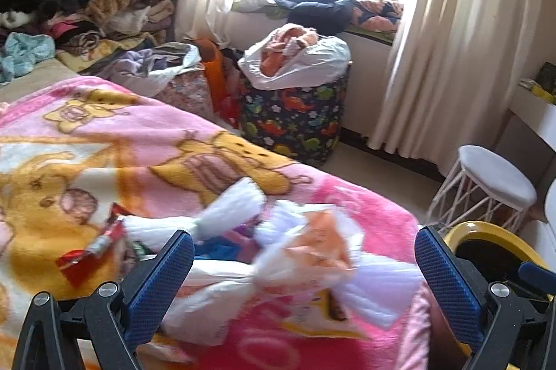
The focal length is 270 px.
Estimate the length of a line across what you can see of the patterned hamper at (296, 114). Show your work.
Actual size ≈ 50.4 cm
Endpoints: (240, 114), (342, 115)
Size in pixels = √((342 - 240)² + (115 - 114)²) = 102 px
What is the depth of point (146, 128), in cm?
41.7
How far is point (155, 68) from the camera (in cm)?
110.6
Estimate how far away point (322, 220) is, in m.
0.185
